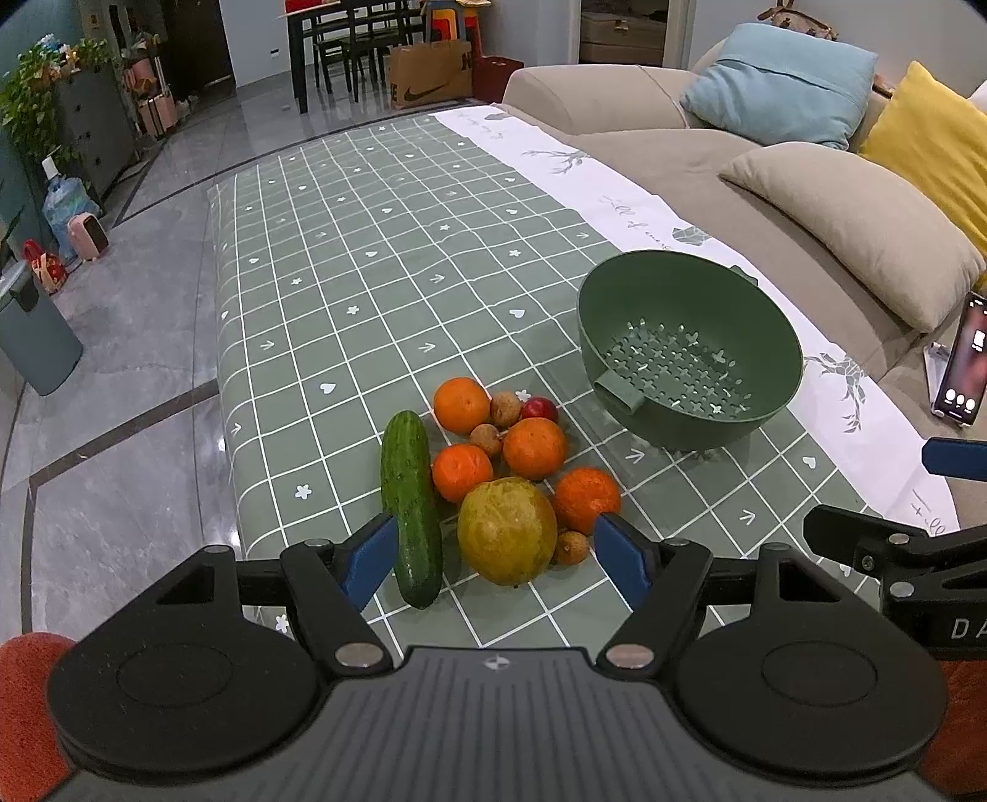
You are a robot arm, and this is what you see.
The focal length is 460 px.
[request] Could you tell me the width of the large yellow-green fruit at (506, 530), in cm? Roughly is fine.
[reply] About 6cm.
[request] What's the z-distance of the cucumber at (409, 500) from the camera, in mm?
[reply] About 298mm.
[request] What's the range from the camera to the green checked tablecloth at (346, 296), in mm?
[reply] About 477mm.
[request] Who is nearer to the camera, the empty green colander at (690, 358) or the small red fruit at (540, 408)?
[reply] The small red fruit.
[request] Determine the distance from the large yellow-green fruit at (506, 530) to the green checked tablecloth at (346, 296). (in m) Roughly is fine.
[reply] About 0.34m.
